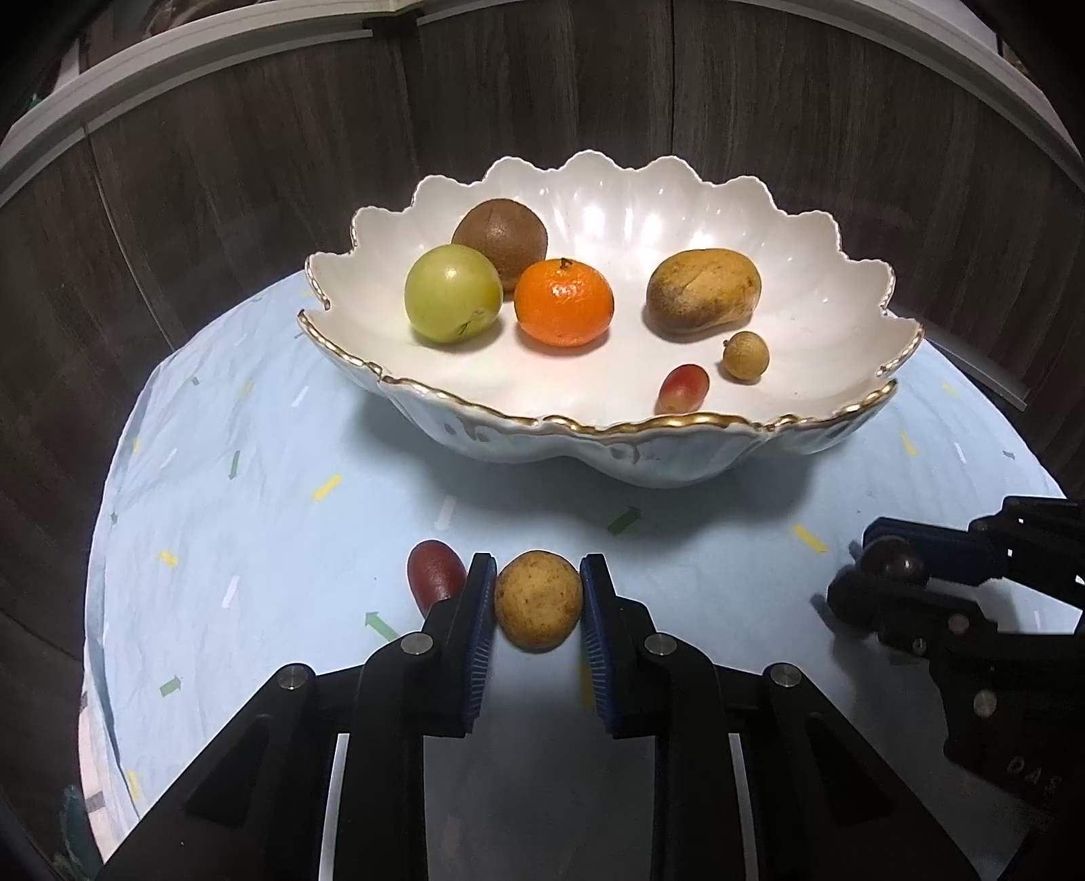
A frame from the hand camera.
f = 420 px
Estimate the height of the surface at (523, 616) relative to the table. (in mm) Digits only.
19
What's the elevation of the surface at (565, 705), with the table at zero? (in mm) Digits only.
0
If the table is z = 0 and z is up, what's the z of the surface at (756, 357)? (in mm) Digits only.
24
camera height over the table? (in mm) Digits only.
125
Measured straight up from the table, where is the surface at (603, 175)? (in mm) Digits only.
58
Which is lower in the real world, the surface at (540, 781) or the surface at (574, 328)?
surface at (540, 781)
